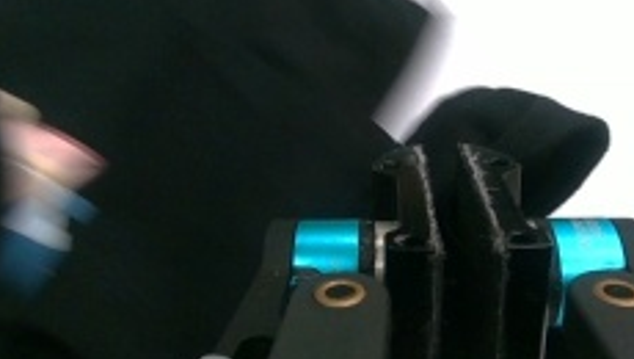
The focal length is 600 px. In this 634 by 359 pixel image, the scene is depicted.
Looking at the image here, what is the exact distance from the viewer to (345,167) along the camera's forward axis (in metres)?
0.20

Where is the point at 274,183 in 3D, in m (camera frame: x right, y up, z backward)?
(-0.013, -0.001, -0.201)

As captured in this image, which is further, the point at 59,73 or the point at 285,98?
the point at 59,73

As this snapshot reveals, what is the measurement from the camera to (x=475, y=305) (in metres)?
0.08

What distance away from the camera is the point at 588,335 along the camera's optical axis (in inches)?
2.42

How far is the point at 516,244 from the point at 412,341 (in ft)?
0.06

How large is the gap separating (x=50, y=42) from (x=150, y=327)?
148 mm

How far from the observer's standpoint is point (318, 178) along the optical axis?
19.9cm

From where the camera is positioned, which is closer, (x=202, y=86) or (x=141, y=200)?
(x=141, y=200)

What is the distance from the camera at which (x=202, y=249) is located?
18.8 cm

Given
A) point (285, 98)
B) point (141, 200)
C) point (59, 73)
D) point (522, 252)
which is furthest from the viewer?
point (59, 73)

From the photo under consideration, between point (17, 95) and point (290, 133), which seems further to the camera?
point (17, 95)

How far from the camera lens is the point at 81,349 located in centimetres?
17.3

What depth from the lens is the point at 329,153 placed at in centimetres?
20.5

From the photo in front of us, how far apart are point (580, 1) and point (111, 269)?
0.722ft

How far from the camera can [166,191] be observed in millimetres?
205

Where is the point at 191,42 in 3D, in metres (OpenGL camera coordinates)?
(-0.051, 0.056, -0.254)

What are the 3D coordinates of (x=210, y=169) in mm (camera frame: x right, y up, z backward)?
(-35, 3, -208)

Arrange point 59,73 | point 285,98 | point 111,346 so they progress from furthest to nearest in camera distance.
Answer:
point 59,73, point 285,98, point 111,346

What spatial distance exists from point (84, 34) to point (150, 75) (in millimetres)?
44

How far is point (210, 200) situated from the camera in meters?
0.20

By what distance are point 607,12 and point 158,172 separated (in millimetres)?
199
